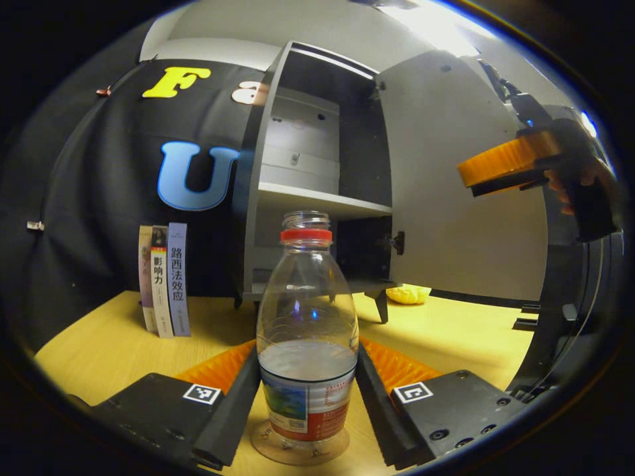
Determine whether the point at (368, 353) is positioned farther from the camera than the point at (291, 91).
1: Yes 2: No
2
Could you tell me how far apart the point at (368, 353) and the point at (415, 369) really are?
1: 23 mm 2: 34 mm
2
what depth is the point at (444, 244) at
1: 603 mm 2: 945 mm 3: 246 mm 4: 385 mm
4
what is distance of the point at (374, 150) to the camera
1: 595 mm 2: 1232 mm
1
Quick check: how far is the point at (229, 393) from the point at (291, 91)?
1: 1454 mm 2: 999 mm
2
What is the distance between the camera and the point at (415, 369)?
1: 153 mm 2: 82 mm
2
